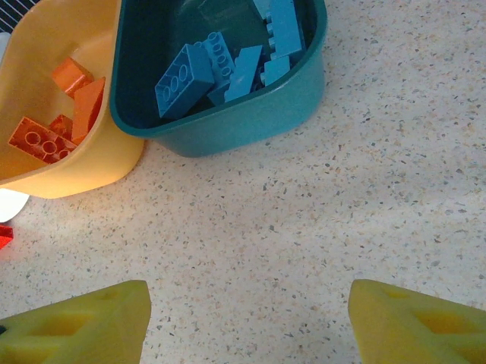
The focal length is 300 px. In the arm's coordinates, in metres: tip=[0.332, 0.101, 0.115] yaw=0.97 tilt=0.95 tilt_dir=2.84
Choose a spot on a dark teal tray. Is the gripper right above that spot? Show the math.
Dark teal tray: pixel (250, 114)
Where the gripper would land: (313, 306)
Offset right in the image ≈ -0.017 m
Offset up in the image ≈ 0.111 m
Image right, in the arm's axes = (cos(yaw), sin(yaw)) = (cos(0.97), sin(0.97)) = (0.565, 0.825)
Image up, in the arm's axes = (-sin(yaw), cos(yaw)) = (-0.825, 0.565)
Move = offset right × image right + offset up × image up = -0.017 × (0.565, 0.825) + 0.111 × (-0.825, 0.565) = (-0.101, 0.049) m
Goal = tip + move = (0.332, 0.101) + (-0.101, 0.049) = (0.231, 0.150) m
Length of the move = √((-0.101)² + 0.049²) = 0.112 m
Lined up (within 0.02 m)? 0.112 ≥ 0.02, so no
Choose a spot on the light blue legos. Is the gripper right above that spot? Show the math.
Light blue legos: pixel (186, 76)
Where the gripper would land: (313, 306)
Offset right in the image ≈ -0.069 m
Offset up in the image ≈ 0.165 m
Image right, in the arm's axes = (cos(yaw), sin(yaw)) = (cos(0.97), sin(0.97)) = (0.565, 0.825)
Image up, in the arm's axes = (-sin(yaw), cos(yaw)) = (-0.825, 0.565)
Move = offset right × image right + offset up × image up = -0.069 × (0.565, 0.825) + 0.165 × (-0.825, 0.565) = (-0.175, 0.036) m
Goal = tip + move = (0.332, 0.101) + (-0.175, 0.036) = (0.157, 0.137) m
Length of the move = √((-0.175)² + 0.036²) = 0.179 m
Lined up (within 0.02 m)? 0.179 ≥ 0.02, so no
